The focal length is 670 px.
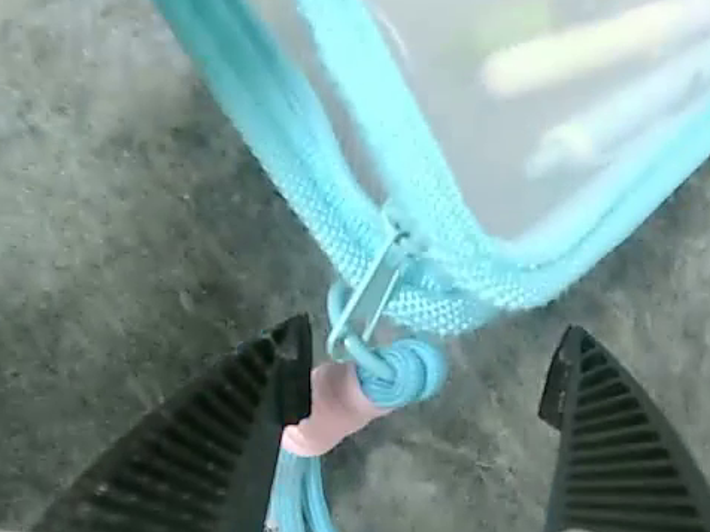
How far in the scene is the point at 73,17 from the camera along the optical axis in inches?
8.36

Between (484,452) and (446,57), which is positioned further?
(446,57)

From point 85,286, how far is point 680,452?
6.28 inches

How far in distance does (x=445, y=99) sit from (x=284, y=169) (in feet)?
0.319

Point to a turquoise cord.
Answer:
[404, 373]

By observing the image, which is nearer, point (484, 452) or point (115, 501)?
point (115, 501)

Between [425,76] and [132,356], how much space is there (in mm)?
124

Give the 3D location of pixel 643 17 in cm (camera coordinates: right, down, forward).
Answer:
(9.7, -8.4, 22.2)

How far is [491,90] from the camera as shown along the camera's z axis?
214mm

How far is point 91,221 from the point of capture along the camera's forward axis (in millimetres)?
199

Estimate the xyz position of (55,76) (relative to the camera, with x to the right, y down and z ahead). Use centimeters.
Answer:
(-9.2, -5.8, 20.8)

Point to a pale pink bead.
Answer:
(322, 410)

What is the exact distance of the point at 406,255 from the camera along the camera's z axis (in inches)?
5.30

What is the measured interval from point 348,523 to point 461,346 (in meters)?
0.058

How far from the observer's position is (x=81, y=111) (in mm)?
206

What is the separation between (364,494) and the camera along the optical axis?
0.188 meters

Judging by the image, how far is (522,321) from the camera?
20.0 centimetres

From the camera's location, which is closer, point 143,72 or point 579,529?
point 579,529

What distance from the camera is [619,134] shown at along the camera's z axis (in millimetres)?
208
